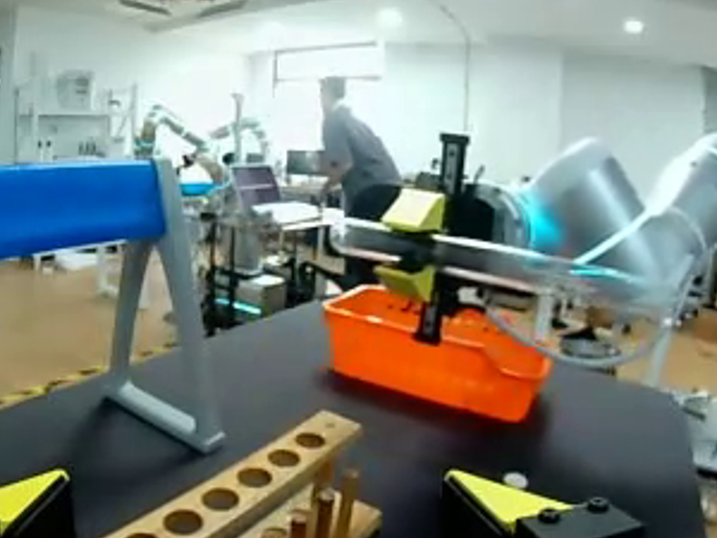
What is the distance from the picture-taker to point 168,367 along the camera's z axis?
616 millimetres

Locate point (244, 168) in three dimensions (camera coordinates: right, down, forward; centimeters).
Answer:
(-54.9, -50.1, 243.6)

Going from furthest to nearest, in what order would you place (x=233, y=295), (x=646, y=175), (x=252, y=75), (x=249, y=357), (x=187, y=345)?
(x=252, y=75)
(x=646, y=175)
(x=233, y=295)
(x=249, y=357)
(x=187, y=345)

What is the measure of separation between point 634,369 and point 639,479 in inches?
105.87

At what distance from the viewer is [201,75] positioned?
5.589 meters

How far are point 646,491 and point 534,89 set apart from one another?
5.062m

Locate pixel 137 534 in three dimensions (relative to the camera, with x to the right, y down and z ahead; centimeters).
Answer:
(-10.9, 13.9, 21.9)

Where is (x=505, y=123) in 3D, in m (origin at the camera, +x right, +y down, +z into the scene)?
(1.573, -1.501, 5.009)

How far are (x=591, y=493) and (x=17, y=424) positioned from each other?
0.591m

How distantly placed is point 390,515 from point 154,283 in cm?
379.3

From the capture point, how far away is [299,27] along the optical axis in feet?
16.621

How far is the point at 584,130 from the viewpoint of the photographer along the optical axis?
466.9 cm

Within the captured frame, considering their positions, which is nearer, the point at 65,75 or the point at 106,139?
the point at 65,75

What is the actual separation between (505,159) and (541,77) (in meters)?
0.951

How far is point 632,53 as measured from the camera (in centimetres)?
429.8

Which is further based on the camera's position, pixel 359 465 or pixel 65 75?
pixel 65 75

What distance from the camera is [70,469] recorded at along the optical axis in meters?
0.373

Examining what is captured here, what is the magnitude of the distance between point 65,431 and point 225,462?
0.565ft

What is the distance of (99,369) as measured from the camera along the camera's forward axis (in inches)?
86.73

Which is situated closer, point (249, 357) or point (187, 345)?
point (187, 345)

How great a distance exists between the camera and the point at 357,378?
2.147 ft

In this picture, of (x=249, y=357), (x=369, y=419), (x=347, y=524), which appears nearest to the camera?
(x=347, y=524)

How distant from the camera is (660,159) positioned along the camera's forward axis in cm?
435.2
